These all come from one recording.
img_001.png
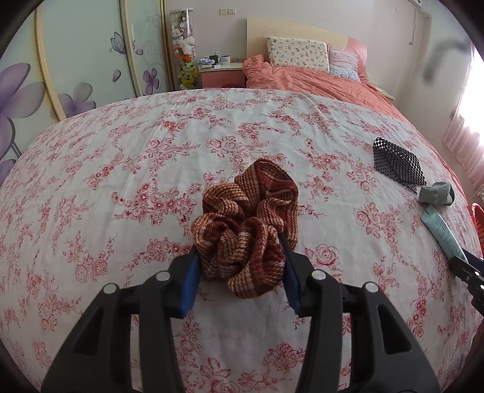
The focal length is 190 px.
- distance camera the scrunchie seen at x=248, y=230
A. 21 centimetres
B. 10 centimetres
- B. 10 centimetres
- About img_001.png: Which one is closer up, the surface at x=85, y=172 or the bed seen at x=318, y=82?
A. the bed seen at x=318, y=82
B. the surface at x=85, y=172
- B. the surface at x=85, y=172
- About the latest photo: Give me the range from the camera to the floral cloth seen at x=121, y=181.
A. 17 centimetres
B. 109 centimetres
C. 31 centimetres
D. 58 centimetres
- A. 17 centimetres
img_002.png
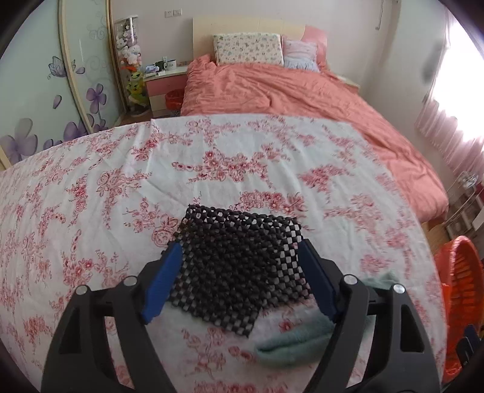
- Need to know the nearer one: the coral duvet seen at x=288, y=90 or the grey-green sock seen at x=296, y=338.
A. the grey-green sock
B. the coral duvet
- A. the grey-green sock
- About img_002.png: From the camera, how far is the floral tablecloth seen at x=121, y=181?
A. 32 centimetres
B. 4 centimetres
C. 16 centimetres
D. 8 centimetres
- C. 16 centimetres
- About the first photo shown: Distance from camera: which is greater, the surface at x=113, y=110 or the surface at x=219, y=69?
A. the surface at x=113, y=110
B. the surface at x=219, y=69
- B. the surface at x=219, y=69
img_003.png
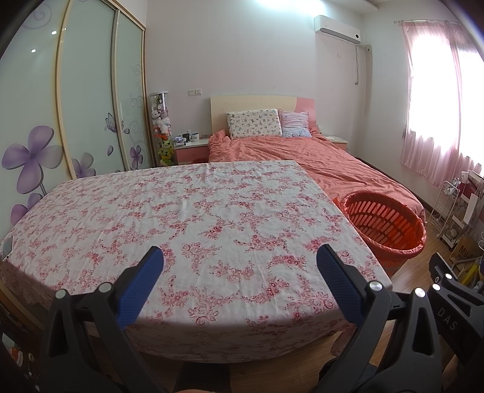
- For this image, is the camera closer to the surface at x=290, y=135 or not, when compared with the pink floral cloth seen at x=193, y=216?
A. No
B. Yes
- A. No
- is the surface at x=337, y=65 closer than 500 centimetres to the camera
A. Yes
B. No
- A. Yes
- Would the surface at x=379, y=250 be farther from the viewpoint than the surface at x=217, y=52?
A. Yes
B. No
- B. No
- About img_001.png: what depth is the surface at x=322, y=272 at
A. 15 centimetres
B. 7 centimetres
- B. 7 centimetres
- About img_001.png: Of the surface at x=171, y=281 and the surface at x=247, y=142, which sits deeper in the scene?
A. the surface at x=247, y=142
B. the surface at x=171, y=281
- A. the surface at x=247, y=142
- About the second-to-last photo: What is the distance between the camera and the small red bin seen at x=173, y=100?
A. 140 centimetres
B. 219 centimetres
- A. 140 centimetres
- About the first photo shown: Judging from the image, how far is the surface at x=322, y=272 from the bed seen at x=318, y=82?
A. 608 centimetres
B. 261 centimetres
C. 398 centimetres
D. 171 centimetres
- D. 171 centimetres
